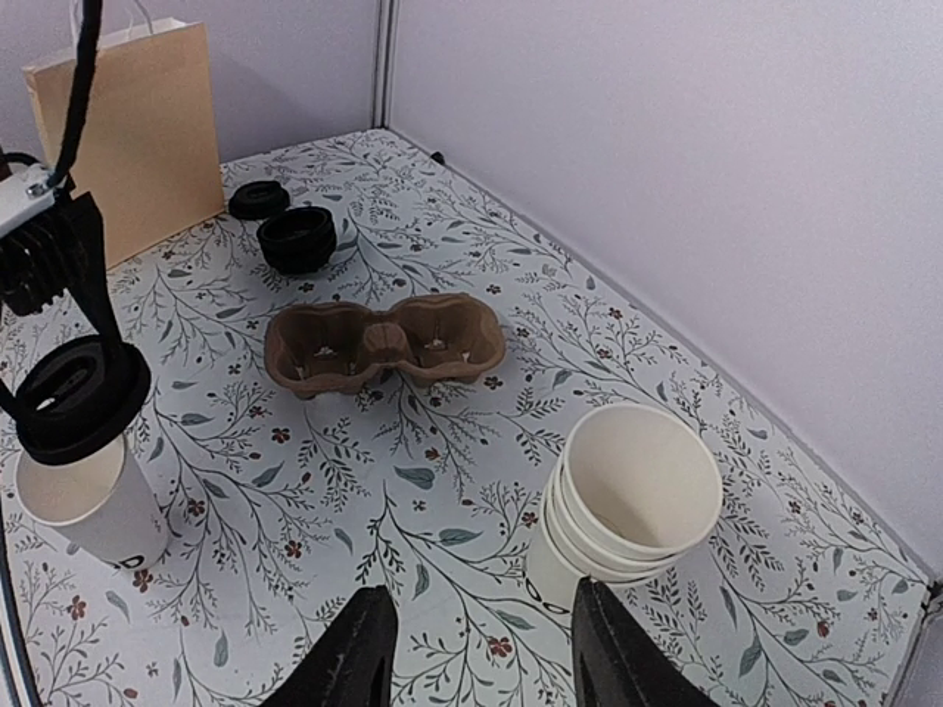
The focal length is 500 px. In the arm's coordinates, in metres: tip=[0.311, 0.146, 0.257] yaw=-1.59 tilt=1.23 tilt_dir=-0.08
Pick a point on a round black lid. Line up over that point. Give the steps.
Round black lid: pixel (83, 394)
Going straight down, the gripper lands at: (421, 704)
Gap right in the picture ≈ -0.186 m
Gap up in the picture ≈ 0.098 m
Picture right, in the arm's axes = (cos(yaw), sin(yaw)) = (cos(-1.59), sin(-1.59)) = (-0.019, -1.000)
Picture up, in the arm's axes = (-sin(yaw), cos(yaw)) = (1.000, -0.019)
Move = gap right × picture right + gap up × picture up = -0.186 × (-0.019, -1.000) + 0.098 × (1.000, -0.019) = (0.102, 0.184) m
Goal = tip + move = (0.311, 0.146) + (0.102, 0.184) = (0.413, 0.330) m
Length of the move = √(0.102² + 0.184²) = 0.210 m
Lined up already (within 0.02 m)? 0.210 ≥ 0.02, so no
